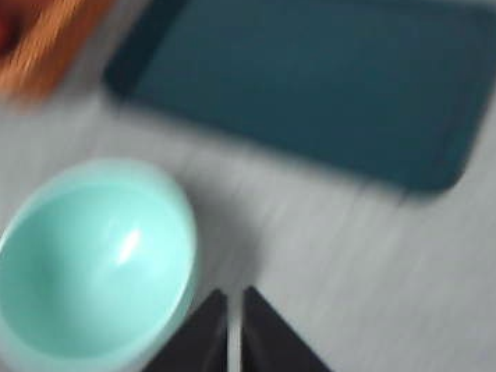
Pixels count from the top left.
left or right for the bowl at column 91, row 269 Left.
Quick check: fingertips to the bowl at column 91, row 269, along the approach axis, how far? 24.0 centimetres.
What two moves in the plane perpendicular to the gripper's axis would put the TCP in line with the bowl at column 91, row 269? Left 8.9 centimetres; down 13.7 centimetres.
